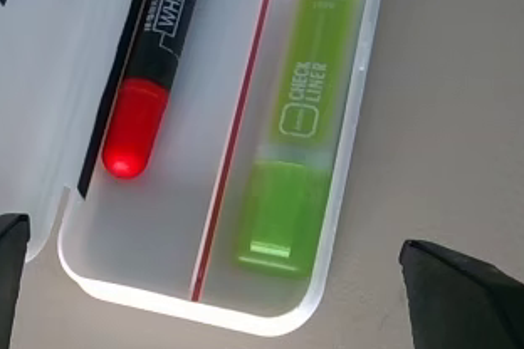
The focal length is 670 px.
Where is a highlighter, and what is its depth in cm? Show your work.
Pixel: (284, 205)
Edge pixels: (271, 112), (340, 127)
Span in the image = √((340 − 271)² + (127 − 112)²) = 71 px
Real span ≈ 2.3 cm
Depth = focal length × real span / span in the image = 670 × 2.3 / 71 = 21.7 cm
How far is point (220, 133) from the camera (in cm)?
23.3
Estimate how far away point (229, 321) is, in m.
0.212
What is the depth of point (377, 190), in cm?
22.1
